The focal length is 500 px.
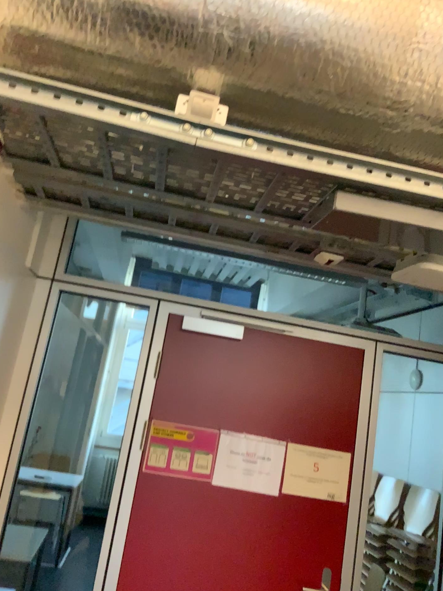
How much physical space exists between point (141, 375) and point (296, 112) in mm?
1367

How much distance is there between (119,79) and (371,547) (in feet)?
13.5

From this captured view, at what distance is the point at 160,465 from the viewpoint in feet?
7.08

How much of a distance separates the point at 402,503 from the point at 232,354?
304 cm

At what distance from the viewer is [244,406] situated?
2.25m

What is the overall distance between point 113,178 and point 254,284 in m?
2.13

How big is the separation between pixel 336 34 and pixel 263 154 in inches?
12.3

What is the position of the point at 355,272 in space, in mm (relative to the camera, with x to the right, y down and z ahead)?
(491, -85, 1848)

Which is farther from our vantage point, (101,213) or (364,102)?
(101,213)

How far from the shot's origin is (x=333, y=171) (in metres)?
1.19

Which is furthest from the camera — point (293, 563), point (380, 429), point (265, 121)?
point (380, 429)

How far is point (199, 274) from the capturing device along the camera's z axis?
3.45 meters

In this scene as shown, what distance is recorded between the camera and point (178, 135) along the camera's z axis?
3.78ft

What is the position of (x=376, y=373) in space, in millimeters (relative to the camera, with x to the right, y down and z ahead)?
(729, 367, 2374)

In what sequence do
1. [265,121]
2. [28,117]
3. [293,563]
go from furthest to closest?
1. [293,563]
2. [265,121]
3. [28,117]

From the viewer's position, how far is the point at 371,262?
5.73ft

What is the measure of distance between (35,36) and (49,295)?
3.99 ft

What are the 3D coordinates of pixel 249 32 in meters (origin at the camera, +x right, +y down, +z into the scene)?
(0.06, -0.59, 1.13)

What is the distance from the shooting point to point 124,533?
2.08 m

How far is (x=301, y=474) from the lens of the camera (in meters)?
2.23

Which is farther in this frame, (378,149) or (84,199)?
(84,199)

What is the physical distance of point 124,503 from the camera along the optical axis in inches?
82.3
